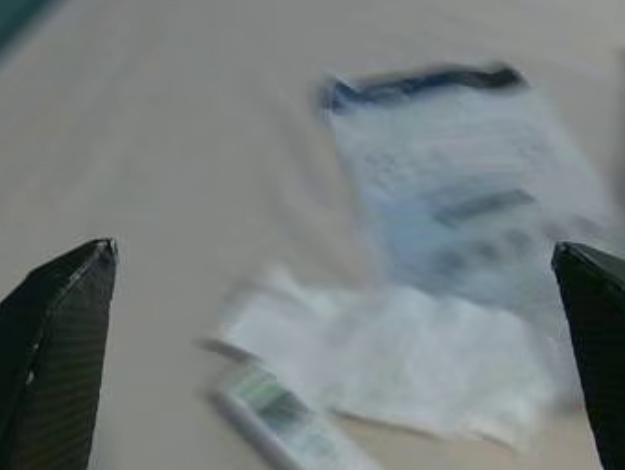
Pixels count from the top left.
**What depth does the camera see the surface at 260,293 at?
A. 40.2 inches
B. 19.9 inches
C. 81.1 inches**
B

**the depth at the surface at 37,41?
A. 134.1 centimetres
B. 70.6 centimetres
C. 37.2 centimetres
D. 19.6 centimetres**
B

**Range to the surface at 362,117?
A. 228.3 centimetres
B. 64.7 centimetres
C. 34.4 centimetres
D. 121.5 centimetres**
B

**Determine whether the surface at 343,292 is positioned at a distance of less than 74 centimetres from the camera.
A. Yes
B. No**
A

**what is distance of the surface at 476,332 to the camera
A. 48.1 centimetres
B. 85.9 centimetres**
A

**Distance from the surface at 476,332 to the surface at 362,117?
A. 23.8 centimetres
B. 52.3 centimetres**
A

